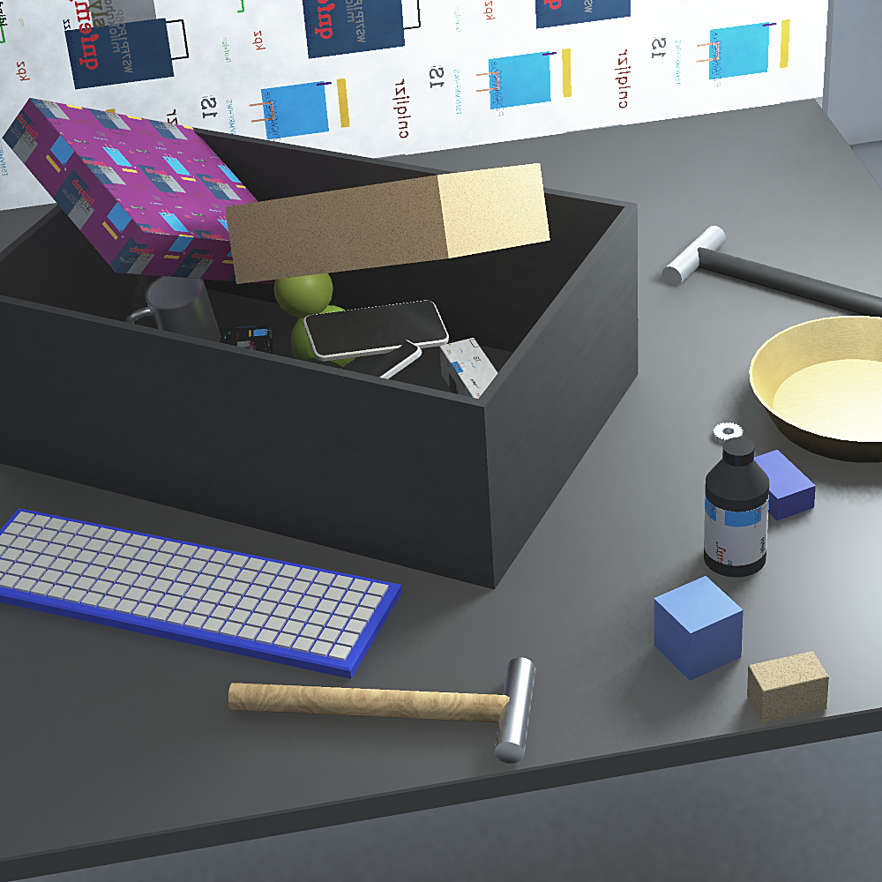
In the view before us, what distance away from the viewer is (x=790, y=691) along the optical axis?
179.3cm

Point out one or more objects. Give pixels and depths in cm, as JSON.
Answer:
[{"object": "hammer", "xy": [765, 275], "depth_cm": 238.3}, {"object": "block", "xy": [786, 486], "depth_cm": 204.0}]

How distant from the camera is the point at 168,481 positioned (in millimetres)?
2100

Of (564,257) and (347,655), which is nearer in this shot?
(347,655)

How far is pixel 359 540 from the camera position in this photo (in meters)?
2.02

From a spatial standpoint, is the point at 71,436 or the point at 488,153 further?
the point at 488,153

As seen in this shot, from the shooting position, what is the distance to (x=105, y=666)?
1924mm

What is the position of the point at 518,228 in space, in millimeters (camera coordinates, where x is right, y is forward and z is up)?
(79, 2058, 217)

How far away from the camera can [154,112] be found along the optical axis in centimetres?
262.5

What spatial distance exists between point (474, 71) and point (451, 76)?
1.28 inches

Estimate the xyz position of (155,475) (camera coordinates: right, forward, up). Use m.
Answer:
(-0.298, 2.103, -0.036)

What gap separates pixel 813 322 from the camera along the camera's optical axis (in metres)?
2.25

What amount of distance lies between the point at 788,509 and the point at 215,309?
77.1 cm

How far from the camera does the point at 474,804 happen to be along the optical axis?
2603 millimetres

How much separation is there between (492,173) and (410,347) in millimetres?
229

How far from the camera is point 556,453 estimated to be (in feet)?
6.78

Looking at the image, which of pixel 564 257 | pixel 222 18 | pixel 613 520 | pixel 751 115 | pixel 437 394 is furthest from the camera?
pixel 751 115

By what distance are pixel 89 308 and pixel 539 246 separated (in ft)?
1.71
